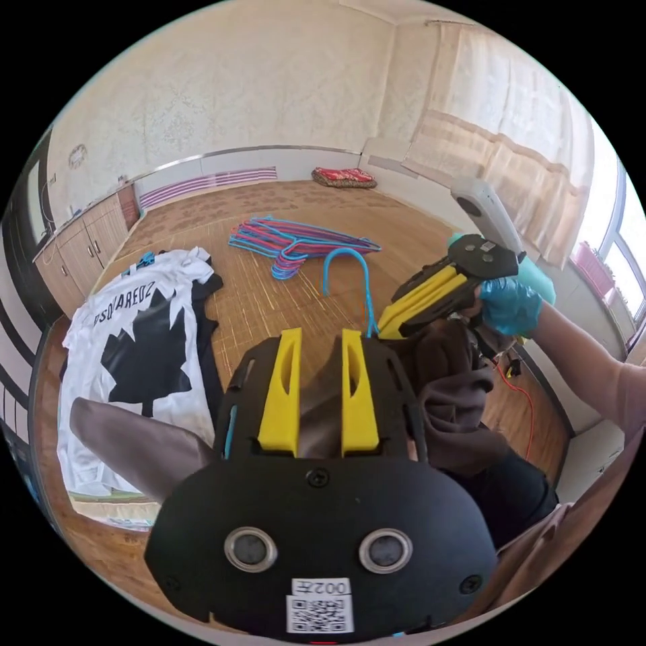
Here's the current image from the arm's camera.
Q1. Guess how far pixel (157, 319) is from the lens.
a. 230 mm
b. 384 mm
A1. b

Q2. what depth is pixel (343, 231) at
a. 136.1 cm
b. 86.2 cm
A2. b

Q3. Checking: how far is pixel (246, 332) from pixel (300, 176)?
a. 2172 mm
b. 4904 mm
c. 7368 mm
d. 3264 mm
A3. a

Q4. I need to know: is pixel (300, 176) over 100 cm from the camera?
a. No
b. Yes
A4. b

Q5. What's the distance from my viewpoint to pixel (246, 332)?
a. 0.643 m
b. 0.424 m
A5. b

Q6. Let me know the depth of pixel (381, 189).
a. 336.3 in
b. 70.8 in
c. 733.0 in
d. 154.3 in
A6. b

